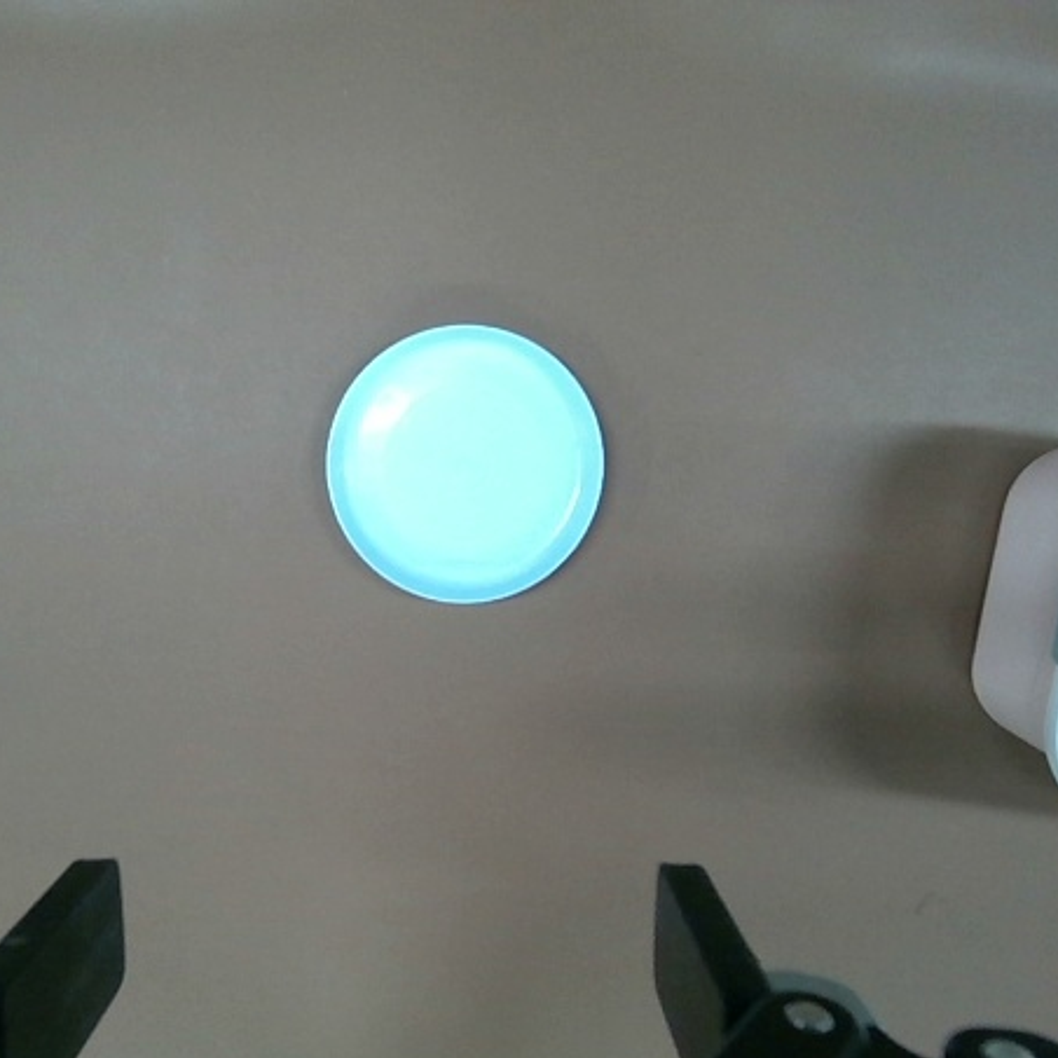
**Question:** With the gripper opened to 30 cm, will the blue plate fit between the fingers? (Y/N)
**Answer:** Y

